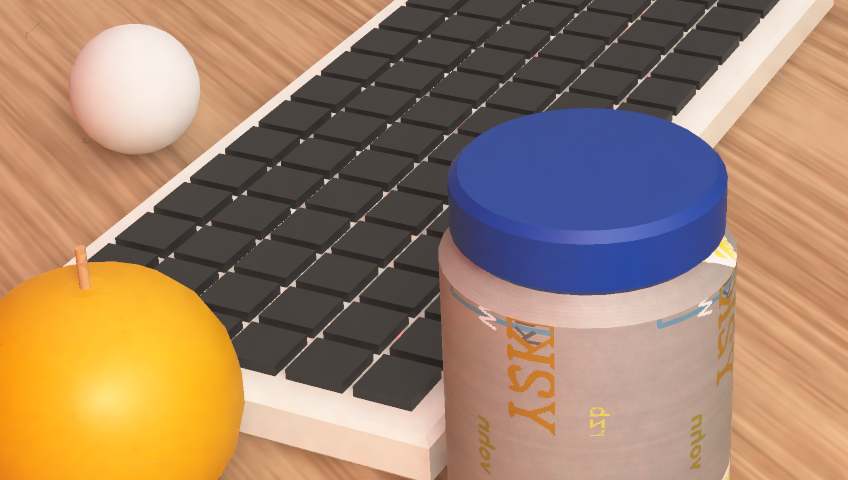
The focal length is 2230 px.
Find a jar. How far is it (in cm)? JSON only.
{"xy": [588, 302], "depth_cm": 45.0}
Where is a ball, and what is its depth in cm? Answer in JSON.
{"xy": [134, 89], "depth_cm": 66.3}
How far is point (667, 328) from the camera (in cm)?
45.2
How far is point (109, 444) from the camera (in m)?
0.484
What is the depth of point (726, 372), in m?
0.475
